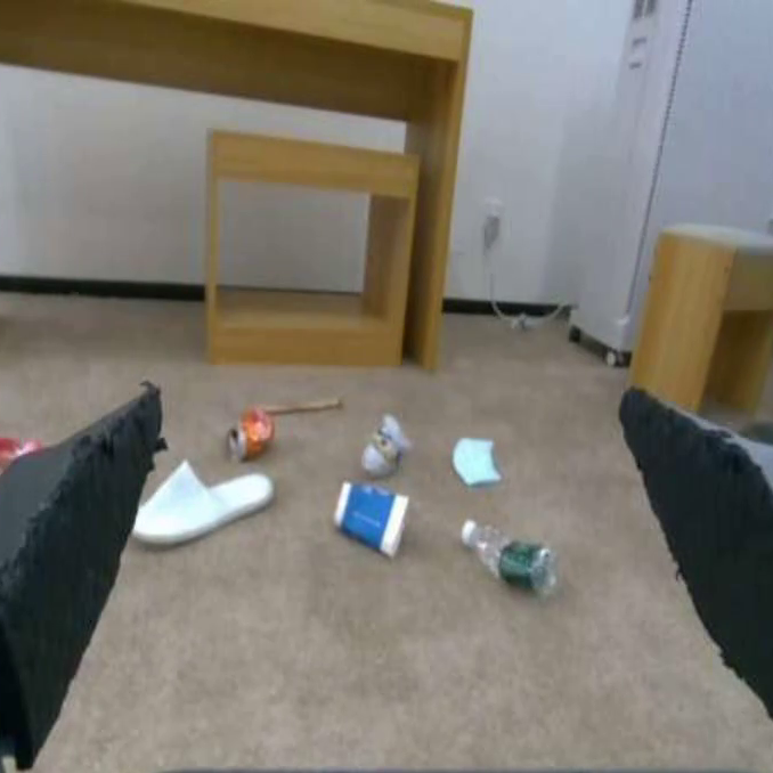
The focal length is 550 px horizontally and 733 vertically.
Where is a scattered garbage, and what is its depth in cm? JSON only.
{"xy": [525, 566], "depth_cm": 85.9}
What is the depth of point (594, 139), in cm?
233.2
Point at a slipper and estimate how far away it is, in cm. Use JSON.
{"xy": [186, 509], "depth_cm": 90.5}
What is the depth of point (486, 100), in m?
2.19
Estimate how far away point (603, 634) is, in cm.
82.2
